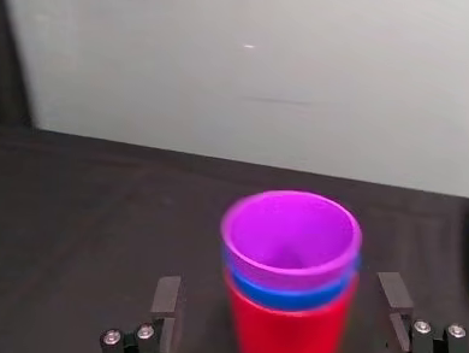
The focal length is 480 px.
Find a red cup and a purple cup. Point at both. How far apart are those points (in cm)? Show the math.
Red cup: pixel (288, 348), depth ≈ 21.9 cm
Purple cup: pixel (290, 240), depth ≈ 25.8 cm
Gap across the image ≈ 4.3 cm
Depth gap = 25.8 - 21.9 = 3.9 cm
Total distance = √(gap across the image² + depth gap²) = √(4.3² + 3.9²) = 5.8 cm
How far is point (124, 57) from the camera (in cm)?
84.4
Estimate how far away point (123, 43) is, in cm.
83.3
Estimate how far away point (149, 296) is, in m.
0.329
